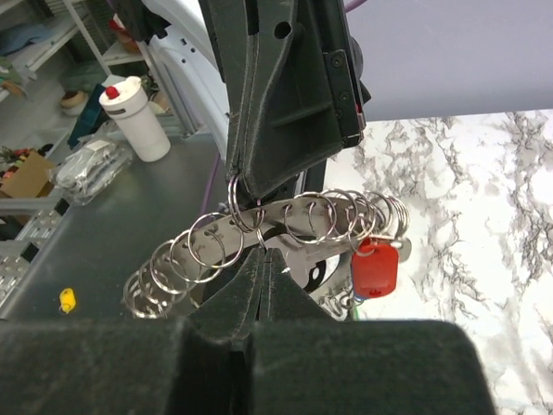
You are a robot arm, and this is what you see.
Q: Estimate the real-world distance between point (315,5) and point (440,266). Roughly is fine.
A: 43 cm
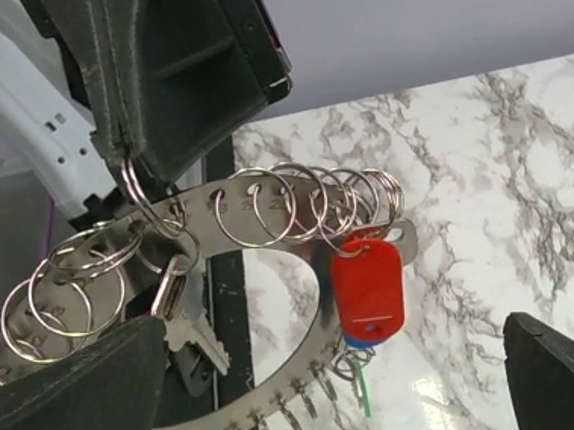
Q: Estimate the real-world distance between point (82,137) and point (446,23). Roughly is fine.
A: 49 cm
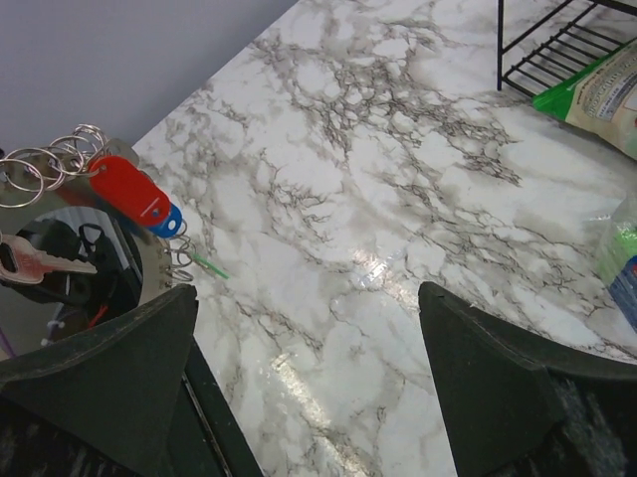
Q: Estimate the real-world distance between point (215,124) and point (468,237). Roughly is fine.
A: 45 cm
